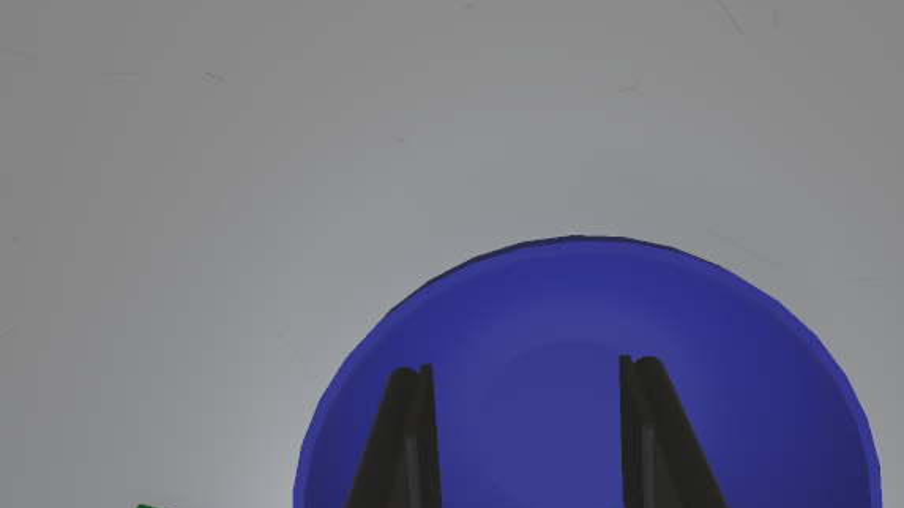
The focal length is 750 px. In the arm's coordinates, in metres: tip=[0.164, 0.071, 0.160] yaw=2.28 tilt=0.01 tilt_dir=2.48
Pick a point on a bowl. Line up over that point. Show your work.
Bowl: at (562, 390)
Spot straight below the gripper: (514, 187)
Error right in the picture: about 0.012 m
Error up in the picture: about -0.067 m
Picture right, in the arm's axes = (cos(yaw), sin(yaw)) = (cos(2.28), sin(2.28)) = (-0.651, 0.759)
Picture up, in the arm's axes = (-sin(yaw), cos(yaw)) = (-0.759, -0.651)
Move = error right * picture right + error up * picture up = 0.012 * (-0.651, 0.759) + (-0.067) * (-0.759, -0.651) = (0.043, 0.053) m
Target = tip + move = (0.164, 0.071) + (0.043, 0.053) = (0.207, 0.124) m
Distance to move = sqrt(0.043^2 + 0.053^2) = 0.068 m
Lined up before moving (within 0.02 m)? 0.068 >= 0.02, so no
